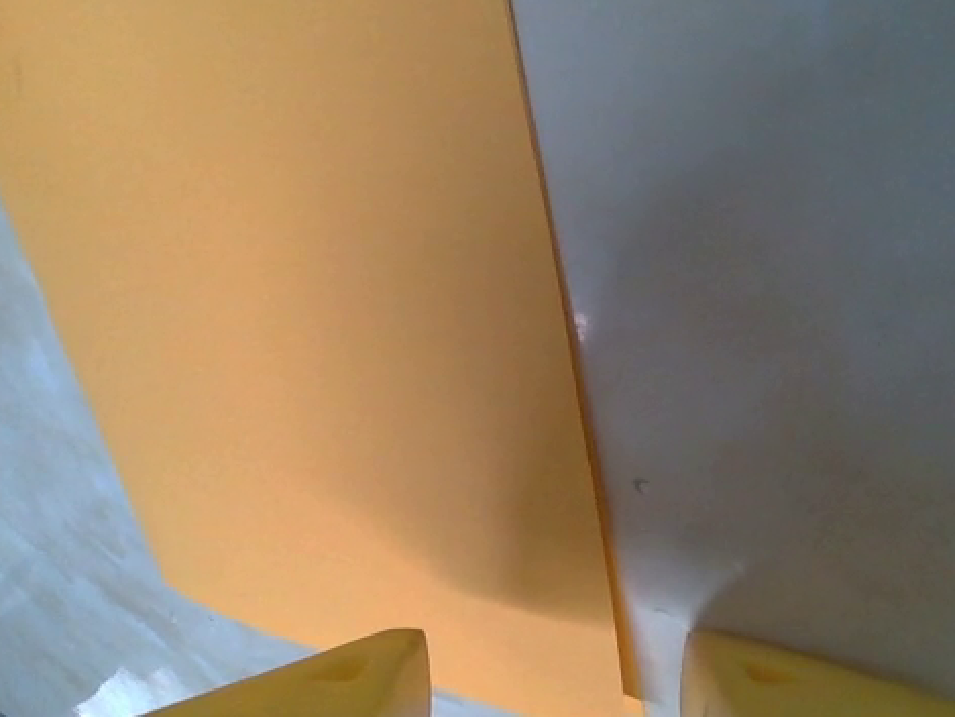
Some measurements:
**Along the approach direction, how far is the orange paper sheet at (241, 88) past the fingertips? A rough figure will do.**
1 inch

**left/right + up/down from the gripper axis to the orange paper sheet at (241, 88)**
left 3.5 cm, up 6.2 cm

